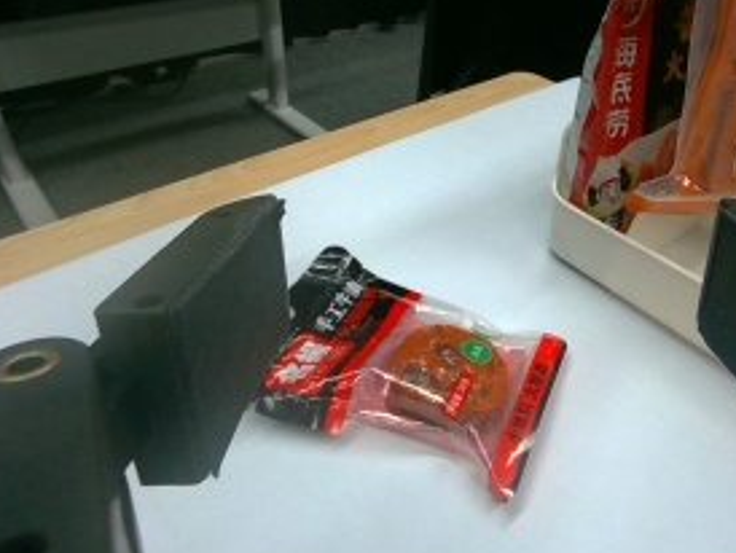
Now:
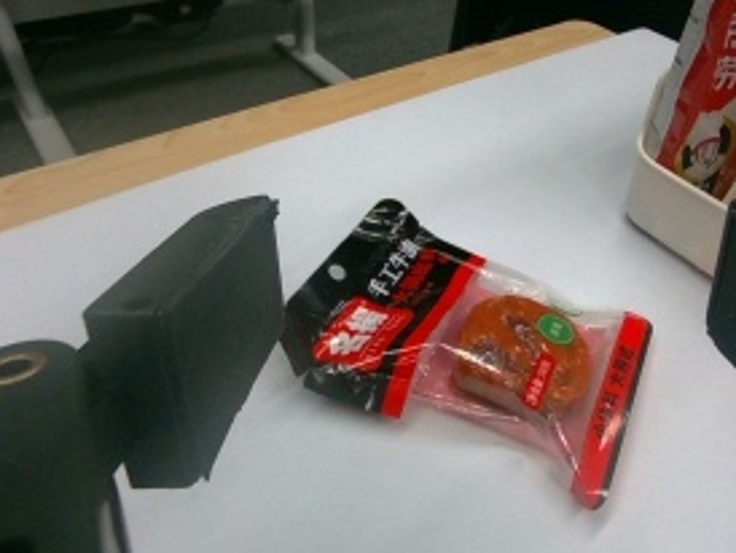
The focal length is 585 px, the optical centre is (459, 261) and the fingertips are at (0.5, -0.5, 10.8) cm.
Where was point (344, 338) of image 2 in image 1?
[293, 369]
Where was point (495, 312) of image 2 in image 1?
[424, 340]
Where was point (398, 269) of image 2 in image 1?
[343, 307]
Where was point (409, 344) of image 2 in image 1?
[347, 371]
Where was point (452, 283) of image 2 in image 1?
[389, 316]
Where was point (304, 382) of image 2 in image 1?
[256, 408]
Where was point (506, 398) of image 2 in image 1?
[430, 412]
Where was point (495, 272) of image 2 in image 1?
[429, 305]
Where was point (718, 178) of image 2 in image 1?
[625, 212]
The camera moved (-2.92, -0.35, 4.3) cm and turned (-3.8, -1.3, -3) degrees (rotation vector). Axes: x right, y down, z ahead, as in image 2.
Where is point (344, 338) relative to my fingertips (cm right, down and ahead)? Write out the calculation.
Match in image 1: (293, 369)
Lens distortion: small
With the camera's turn undone = (293, 369) rotated by (3.8, 1.3, 3) degrees = (304, 320)
Shift in x = 304 - 344 = -40 px
Pixels from centre = 304 - 459 = -155 px
Depth = (focal length * move right - pixels from centre * move ahead) / shift = (585 * (-2.92) - (-155) * 4.3) / (-40) = (-1708.2 - (-666.5)) / (-40) = -1041.7 / (-40) = 26.0 cm
Right of the camera = (x - centre x) * depth / focal length = (344 - 459) * 26.0 / 585 = -5.1 cm
Down from the camera = (y - centre y) * depth / focal length = (338 - 261) * 26.0 / 585 = 3.4 cm
Offset = (right, down, depth) - fingertips = (-5.1, 3.4, 26.0) - (0.5, -0.5, 10.8) = (-5.6, 3.9, 15.2) cm
If I closed now, would that point be between the fingertips? no
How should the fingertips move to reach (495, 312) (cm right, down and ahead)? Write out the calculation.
Match in image 1: (424, 340)
Lens distortion: small
With the camera's turn undone = (424, 340) rotated by (3.8, 1.3, 3) degrees = (434, 299)
Shift in x = 434 - 495 = -61 px
Pixels from centre = 434 - 459 = -25 px
Depth = (focal length * move right - pixels from centre * move ahead) / shift = (585 * (-2.92) - (-25) * 4.3) / (-61) = (-1708.2 - (-107.5)) / (-61) = -1600.7 / (-61) = 26.2 cm
Right of the camera = (x - centre x) * depth / focal length = (495 - 459) * 26.2 / 585 = 1.6 cm
Down from the camera = (y - centre y) * depth / focal length = (312 - 261) * 26.2 / 585 = 2.3 cm
Offset = (right, down, depth) - fingertips = (1.6, 2.3, 26.2) - (0.5, -0.5, 10.8) = (1.1, 2.8, 15.4) cm
If I closed now, would that point be between the fingertips? no
